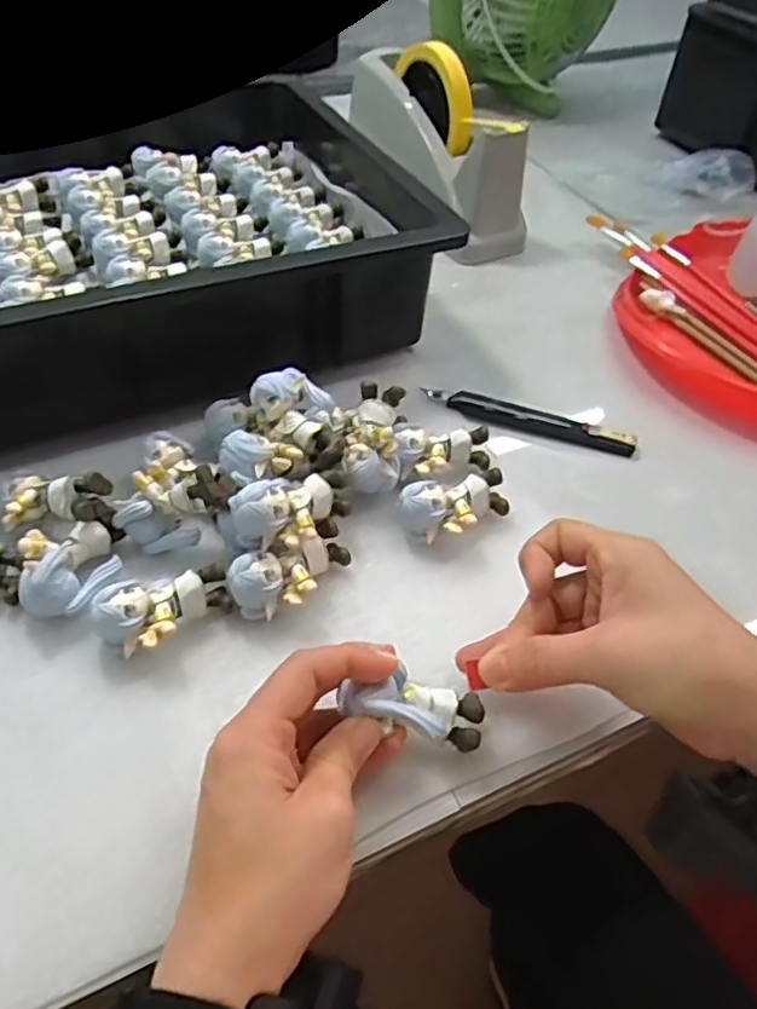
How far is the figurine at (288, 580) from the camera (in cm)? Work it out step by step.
Opposite edges: (225, 578), (351, 562)
Real size ≈ 6.3 cm
Size in pixels = √((351 − 225)² + (578 − 562)²) = 127 px
Focal length ≈ 700 px
Distance from the camera = focal length × real size ÷ size in pixels = 700 × 6.3 ÷ 127 = 34.7 cm
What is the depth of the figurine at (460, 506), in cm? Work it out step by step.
Opposite edges: (401, 525), (506, 498)
Real size ≈ 5.9 cm
Size in pixels = √((506 − 401)² + (525 − 498)²) = 108 px
Distance from the camera = focal length × real size ÷ size in pixels = 700 × 5.9 ÷ 108 = 38.2 cm
